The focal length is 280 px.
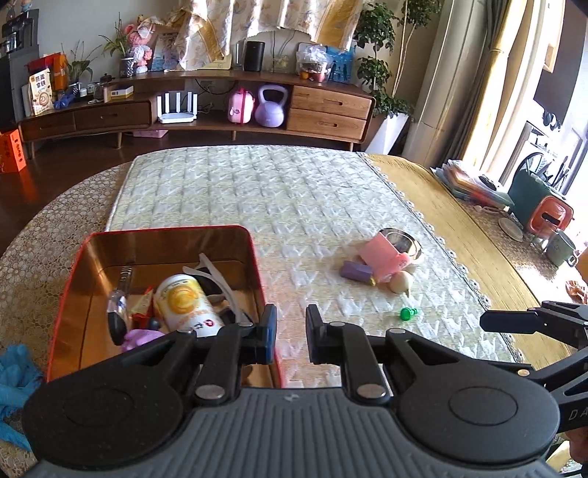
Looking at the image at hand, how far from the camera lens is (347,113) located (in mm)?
1539

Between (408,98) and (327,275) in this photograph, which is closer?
(327,275)

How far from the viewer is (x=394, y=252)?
0.334 meters

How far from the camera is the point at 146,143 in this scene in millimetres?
1560

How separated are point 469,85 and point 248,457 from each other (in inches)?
80.57

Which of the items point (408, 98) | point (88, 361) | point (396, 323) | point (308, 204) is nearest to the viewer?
point (88, 361)

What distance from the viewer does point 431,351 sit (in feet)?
0.253

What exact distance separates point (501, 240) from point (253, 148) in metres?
0.596

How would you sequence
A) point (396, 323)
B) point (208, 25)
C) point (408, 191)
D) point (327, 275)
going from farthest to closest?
point (208, 25) > point (408, 191) > point (327, 275) > point (396, 323)

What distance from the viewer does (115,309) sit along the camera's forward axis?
0.205 metres

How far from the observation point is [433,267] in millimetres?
380

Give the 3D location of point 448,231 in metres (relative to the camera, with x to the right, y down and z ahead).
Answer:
(0.300, -0.027, 0.465)

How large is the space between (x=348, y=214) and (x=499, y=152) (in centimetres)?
177.5

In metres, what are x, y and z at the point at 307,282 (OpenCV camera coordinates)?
(0.019, 0.044, 0.323)

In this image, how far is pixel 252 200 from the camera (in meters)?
0.426

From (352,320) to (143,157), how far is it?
0.480 meters

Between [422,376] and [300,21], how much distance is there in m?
1.804

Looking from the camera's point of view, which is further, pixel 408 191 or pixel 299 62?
pixel 299 62

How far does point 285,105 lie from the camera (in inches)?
59.27

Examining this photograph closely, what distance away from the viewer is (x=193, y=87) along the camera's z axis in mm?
1517

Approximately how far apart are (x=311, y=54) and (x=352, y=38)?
330mm

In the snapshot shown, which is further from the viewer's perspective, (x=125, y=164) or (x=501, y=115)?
(x=501, y=115)

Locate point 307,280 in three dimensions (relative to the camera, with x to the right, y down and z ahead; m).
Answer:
(0.019, 0.042, 0.324)
